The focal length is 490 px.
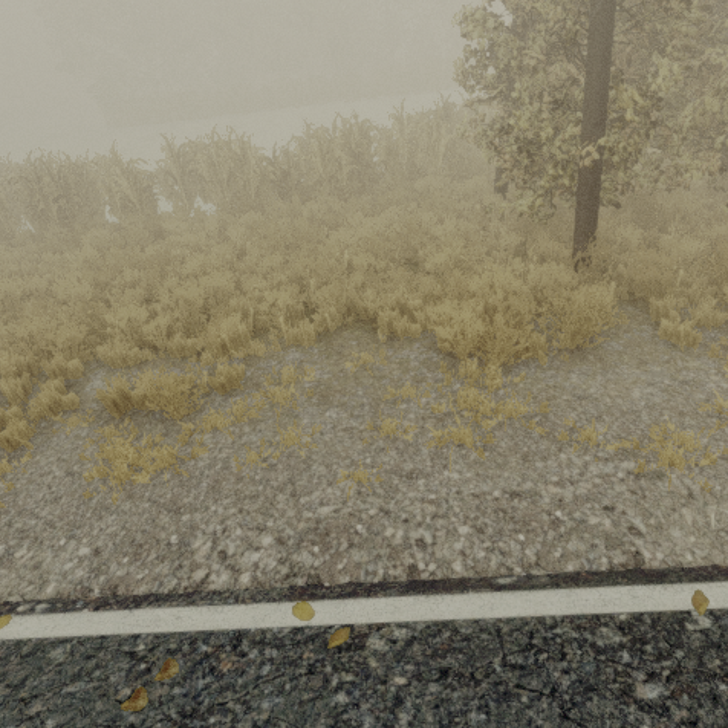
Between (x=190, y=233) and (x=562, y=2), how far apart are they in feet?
26.6

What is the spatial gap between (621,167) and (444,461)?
492 cm

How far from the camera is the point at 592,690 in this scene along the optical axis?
8.82 feet

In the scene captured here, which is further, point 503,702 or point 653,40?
point 653,40

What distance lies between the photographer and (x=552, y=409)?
472cm

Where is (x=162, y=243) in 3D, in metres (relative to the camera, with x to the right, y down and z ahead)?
(-4.18, -2.52, 9.96)

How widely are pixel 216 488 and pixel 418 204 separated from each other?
28.2 ft

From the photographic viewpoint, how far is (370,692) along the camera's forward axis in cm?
281

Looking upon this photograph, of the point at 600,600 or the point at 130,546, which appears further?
the point at 130,546

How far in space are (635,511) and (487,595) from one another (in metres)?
1.38

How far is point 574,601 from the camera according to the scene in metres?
3.09

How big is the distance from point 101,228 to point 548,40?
931 centimetres

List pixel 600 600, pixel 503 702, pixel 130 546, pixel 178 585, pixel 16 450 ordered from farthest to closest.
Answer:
pixel 16 450
pixel 130 546
pixel 178 585
pixel 600 600
pixel 503 702

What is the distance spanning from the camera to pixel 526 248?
7.83 meters

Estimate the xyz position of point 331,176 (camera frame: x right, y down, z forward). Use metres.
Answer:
(-0.74, -4.23, 10.72)

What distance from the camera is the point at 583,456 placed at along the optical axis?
4203 mm

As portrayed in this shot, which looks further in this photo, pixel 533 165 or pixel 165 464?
pixel 533 165

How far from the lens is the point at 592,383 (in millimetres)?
4950

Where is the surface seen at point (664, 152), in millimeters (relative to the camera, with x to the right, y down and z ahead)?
(4576, -3244, 7304)

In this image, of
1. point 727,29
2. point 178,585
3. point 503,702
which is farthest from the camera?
point 727,29

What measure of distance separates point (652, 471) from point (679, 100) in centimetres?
645

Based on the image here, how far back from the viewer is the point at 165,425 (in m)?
5.23

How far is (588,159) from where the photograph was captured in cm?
604
